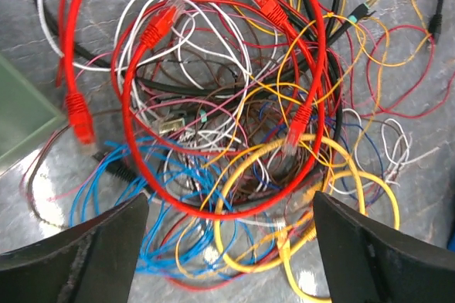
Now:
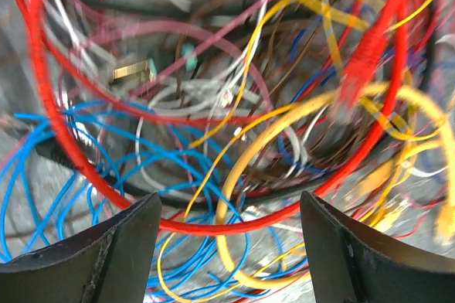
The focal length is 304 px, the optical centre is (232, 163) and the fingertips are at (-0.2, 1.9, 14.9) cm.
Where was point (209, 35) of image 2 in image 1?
[214, 106]
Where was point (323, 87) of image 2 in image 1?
[278, 135]
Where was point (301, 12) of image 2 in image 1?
[265, 92]
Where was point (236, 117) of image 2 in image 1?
[228, 151]
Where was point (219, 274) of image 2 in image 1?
[210, 260]
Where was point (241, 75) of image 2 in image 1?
[232, 127]
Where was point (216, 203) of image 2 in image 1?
[215, 206]
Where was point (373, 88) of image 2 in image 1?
[307, 136]
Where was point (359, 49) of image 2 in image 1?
[297, 114]
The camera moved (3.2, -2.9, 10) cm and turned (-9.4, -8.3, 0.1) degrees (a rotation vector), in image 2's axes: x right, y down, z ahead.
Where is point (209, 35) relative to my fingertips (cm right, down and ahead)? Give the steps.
Same point in image 1: (214, 106)
Lens distortion: small
Corrected for the turn = (214, 106) rotated by (9.4, 8.3, -0.1) degrees = (258, 52)
Parallax in x = 258 - 209 = 49 px
Pixels from centre = 258 - 232 = 26 px
Depth = (focal length · move right - pixels from centre · move ahead) / parallax = (304 · 3.2 - 26 · 10) / 49 = (972.8 - 260) / 49 = 712.8 / 49 = 14.5 cm
Right of the camera = (x - centre x) · depth / focal length = (209 - 232) · 14.5 / 304 = -1.1 cm
Down from the camera = (y - centre y) · depth / focal length = (35 - 163) · 14.5 / 304 = -6.1 cm
From the fingertips = (right, down, depth) - fingertips = (-1.1, -6.1, 14.5) - (-0.2, 1.9, 14.9) = (-0.9, -8.0, -0.4) cm
If I closed now, would that point be between the fingertips? no
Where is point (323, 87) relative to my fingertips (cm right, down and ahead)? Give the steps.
Same point in image 1: (278, 135)
Lens distortion: small
Corrected for the turn = (278, 135) rotated by (9.4, 8.3, -0.1) degrees = (327, 81)
Parallax in y = 81 - 87 = -6 px, too small to triangulate
Estimated depth ≈ 16.8 cm
Right of the camera = (x - centre x) · depth / focal length = (323 - 232) · 16.8 / 304 = 5.0 cm
Down from the camera = (y - centre y) · depth / focal length = (87 - 163) · 16.8 / 304 = -4.2 cm
From the fingertips = (right, down, depth) - fingertips = (5.0, -4.2, 16.8) - (-0.2, 1.9, 14.9) = (5.2, -6.1, 1.9) cm
If I closed now, would that point be between the fingertips? no
